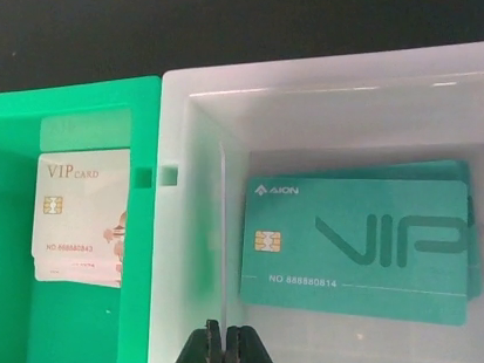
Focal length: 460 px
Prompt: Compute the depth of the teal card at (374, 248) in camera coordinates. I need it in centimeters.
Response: Depth: 17.9 centimeters.

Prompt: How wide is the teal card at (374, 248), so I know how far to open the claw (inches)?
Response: Roughly 2.1 inches.

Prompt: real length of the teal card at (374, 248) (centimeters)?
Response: It's 8.5 centimeters long.

